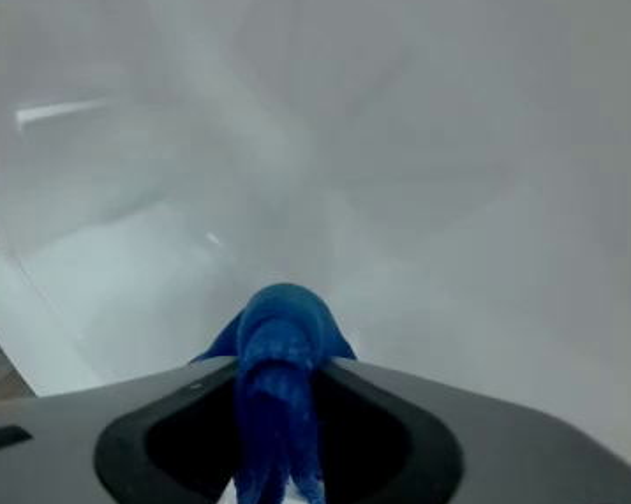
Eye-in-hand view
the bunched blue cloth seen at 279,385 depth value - 85 millimeters
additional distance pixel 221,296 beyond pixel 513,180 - 121 millimeters
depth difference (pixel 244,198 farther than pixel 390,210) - 38 millimeters
